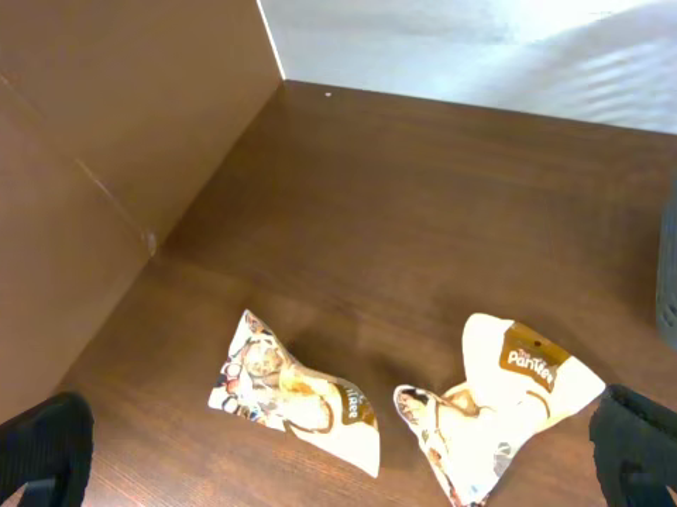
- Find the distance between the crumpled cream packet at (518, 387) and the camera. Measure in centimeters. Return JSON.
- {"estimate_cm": 45.0}
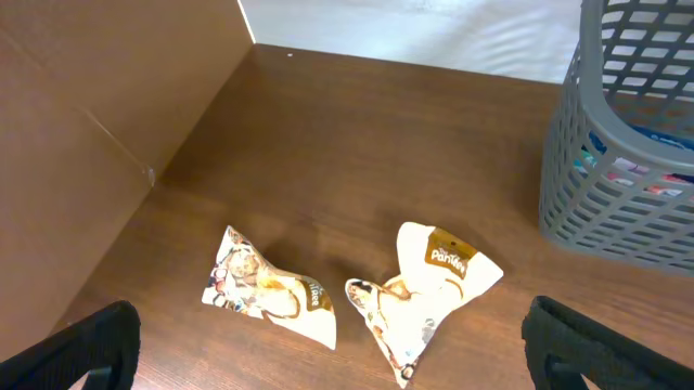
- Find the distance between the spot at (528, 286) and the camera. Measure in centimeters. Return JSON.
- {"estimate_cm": 49.1}
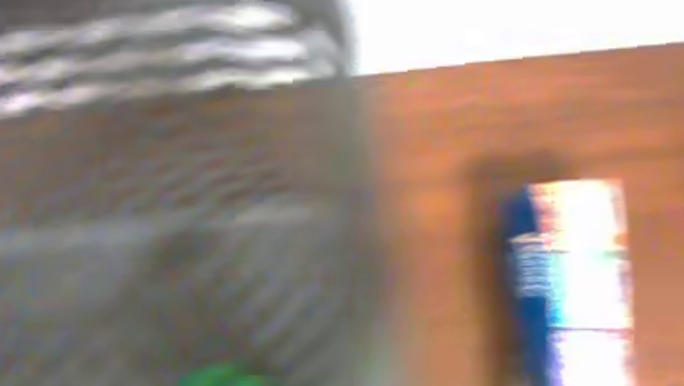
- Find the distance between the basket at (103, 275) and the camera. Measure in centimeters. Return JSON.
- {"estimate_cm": 46.9}
